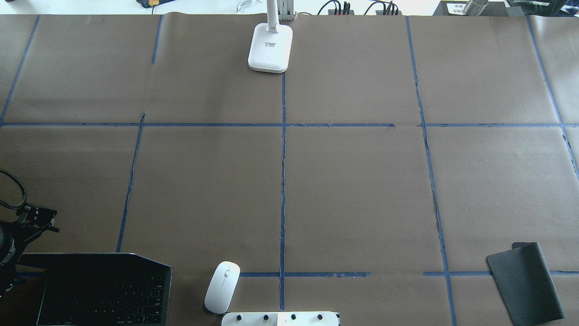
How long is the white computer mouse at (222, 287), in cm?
11.6
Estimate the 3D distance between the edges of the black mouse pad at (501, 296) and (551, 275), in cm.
12.6
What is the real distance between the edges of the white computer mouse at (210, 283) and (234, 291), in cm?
5.8
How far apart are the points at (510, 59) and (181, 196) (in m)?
1.06
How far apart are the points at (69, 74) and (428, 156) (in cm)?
106.5
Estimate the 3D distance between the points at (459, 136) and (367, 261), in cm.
44.6
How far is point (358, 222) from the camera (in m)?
0.80
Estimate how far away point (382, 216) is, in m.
0.81
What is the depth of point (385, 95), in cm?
93.4
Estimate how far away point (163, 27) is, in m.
1.01
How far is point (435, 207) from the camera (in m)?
0.82
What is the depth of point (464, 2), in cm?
110.9
